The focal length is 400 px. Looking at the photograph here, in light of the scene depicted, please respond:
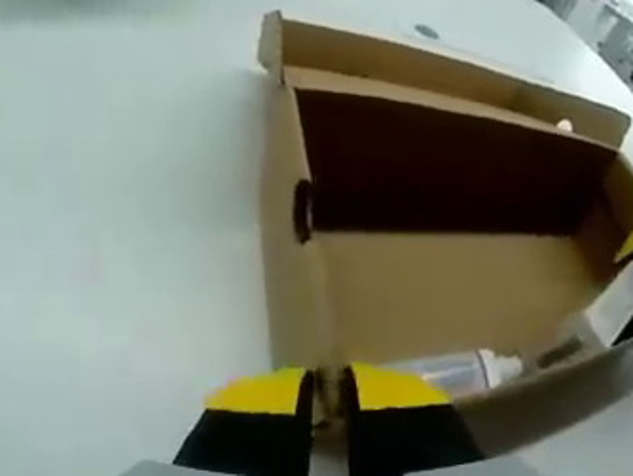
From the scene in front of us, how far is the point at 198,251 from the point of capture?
225 millimetres

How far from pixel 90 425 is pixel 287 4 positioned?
48.0cm

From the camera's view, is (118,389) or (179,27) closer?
(118,389)

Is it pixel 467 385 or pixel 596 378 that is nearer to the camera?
pixel 467 385

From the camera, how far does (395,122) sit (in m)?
0.21

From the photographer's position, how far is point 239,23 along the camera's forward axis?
38.2cm

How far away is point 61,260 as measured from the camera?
195 millimetres

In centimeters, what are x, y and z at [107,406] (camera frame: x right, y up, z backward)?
(-10.0, -8.4, -16.3)

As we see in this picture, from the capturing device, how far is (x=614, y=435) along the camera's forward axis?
21.1 centimetres

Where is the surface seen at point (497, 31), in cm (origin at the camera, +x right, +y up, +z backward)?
(33.7, 37.5, -61.4)

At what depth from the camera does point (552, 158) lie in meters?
0.26

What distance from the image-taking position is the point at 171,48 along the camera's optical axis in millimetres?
329

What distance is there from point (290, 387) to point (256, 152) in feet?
0.69

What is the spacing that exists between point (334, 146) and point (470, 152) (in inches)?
3.59

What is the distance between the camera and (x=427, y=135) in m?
0.22

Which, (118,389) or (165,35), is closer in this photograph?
(118,389)

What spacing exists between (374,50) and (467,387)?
0.945 feet

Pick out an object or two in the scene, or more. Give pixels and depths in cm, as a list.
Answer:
- box (448, 289): 24.7 cm
- tube (457, 370): 19.0 cm
